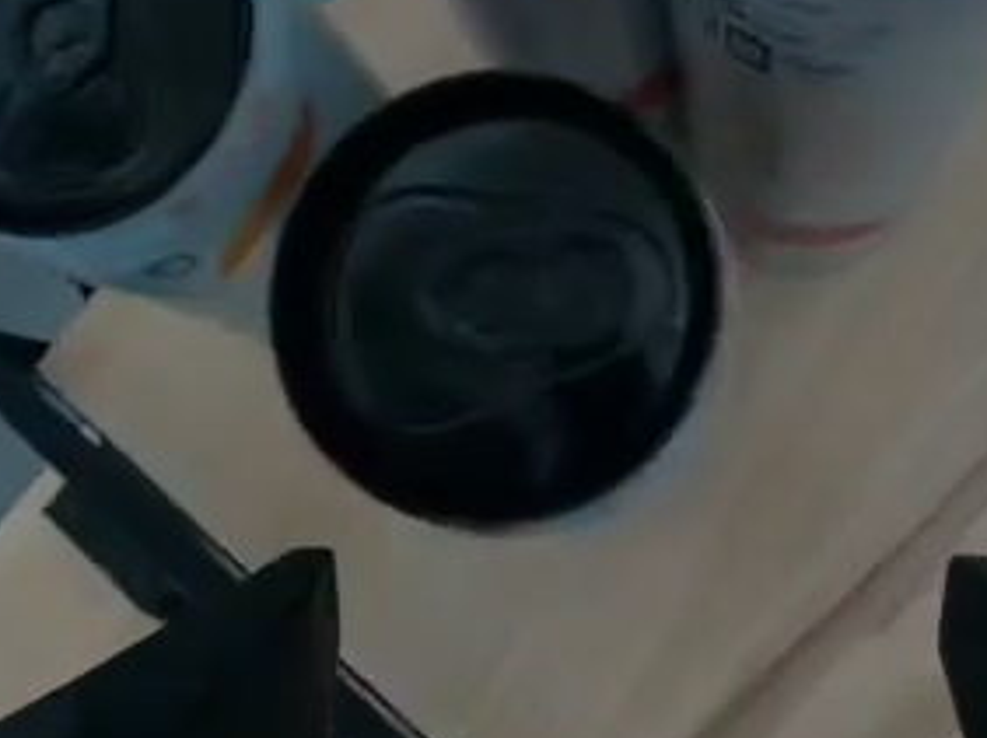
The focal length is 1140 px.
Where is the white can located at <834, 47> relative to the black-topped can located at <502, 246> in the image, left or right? right
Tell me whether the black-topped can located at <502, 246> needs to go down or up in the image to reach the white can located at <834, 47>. up
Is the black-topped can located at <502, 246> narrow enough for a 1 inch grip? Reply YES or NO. NO
